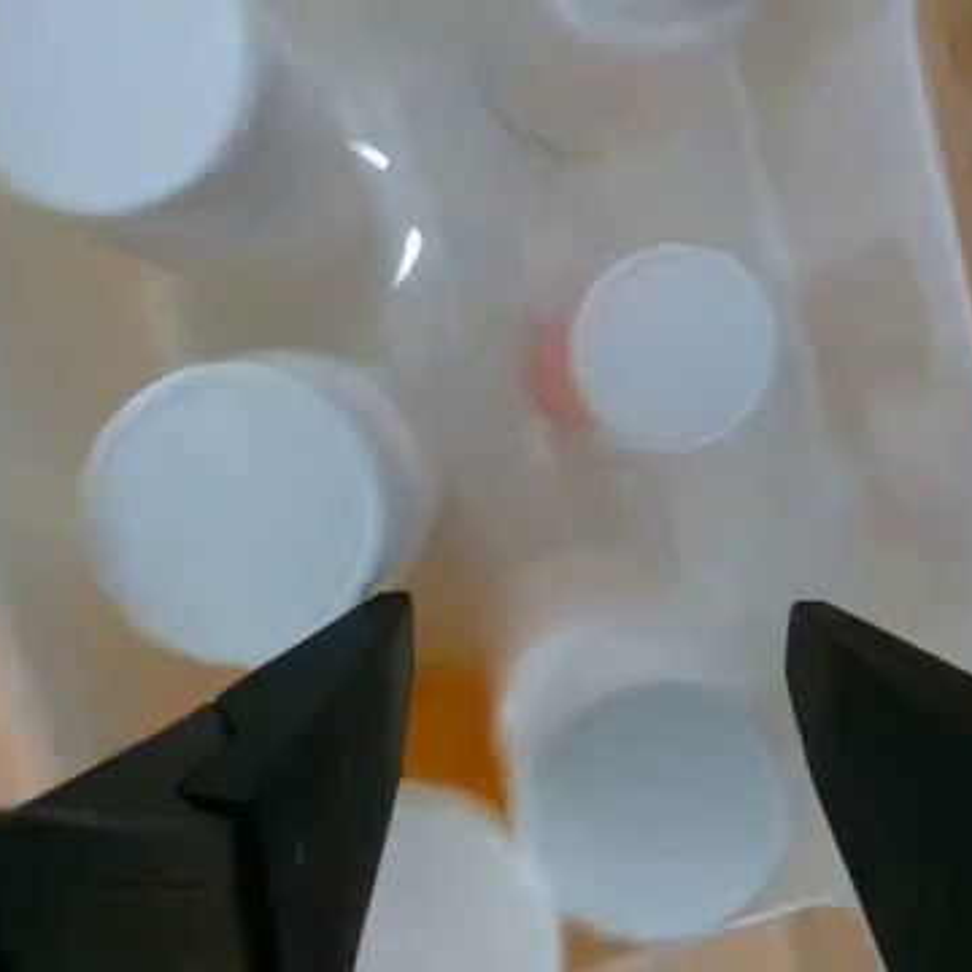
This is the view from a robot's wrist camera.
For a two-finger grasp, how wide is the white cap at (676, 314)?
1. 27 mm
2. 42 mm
1
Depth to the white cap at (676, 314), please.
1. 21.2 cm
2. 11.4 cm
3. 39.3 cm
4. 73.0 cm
2
